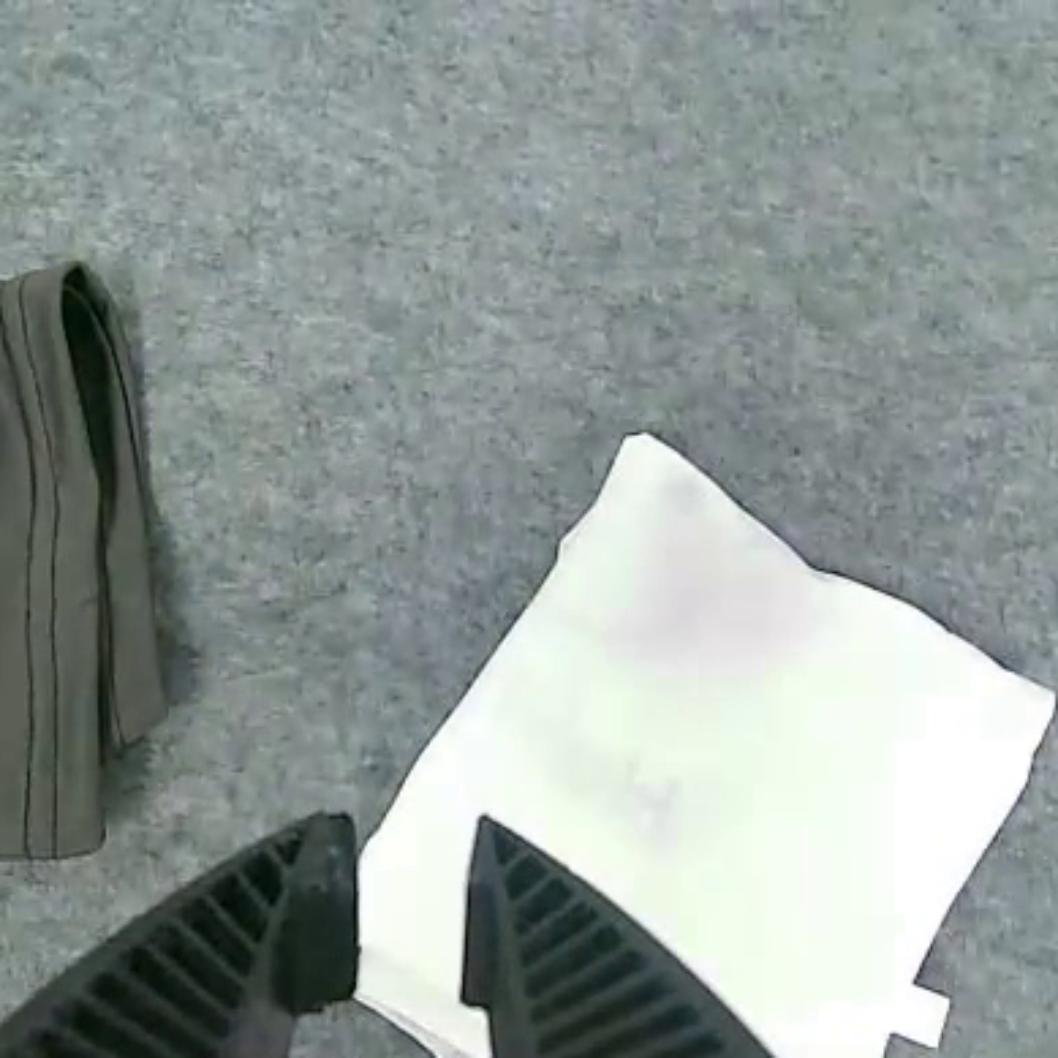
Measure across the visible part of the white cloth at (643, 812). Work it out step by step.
Real size ≈ 14.9 cm
Endpoints: (467, 699), (945, 1006)
Size in pixels = √((945 - 467)² + (1006 - 699)²) = 568 px
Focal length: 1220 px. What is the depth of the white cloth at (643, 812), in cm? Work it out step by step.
Distance from the camera = focal length × real size / size in pixels = 1220 × 14.9 / 568 = 32.0 cm
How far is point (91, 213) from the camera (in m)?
0.352
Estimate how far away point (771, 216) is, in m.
0.387
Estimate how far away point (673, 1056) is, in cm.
9.6
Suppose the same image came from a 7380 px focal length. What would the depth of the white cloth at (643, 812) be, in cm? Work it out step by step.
Distance from the camera = focal length × real size / size in pixels = 7380 × 14.9 / 568 = 193.6 cm
